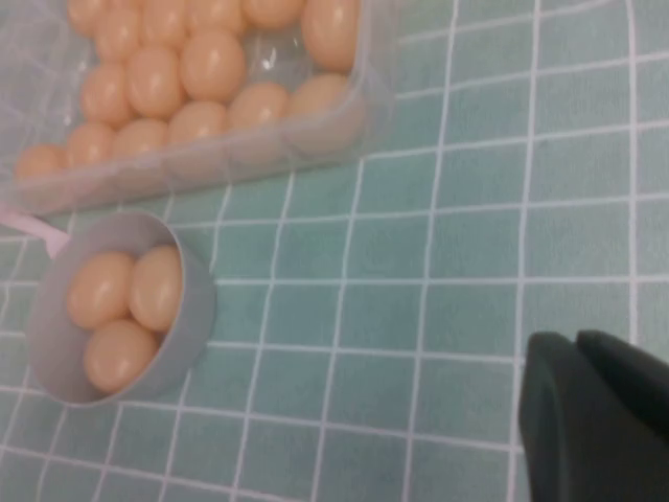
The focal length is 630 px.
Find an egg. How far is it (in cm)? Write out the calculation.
Position in the image: (121, 349)
Endpoints: (90, 380), (142, 328)
Span in the image = √((142 - 90)² + (380 - 328)²) = 74 px
Physical span ≈ 4.1 cm
Distance from the camera = focal length · physical span / span in the image = 630 · 4.1 / 74 = 34.9 cm
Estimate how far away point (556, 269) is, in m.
0.300
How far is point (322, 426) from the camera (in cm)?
33.2
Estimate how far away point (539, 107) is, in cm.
33.5
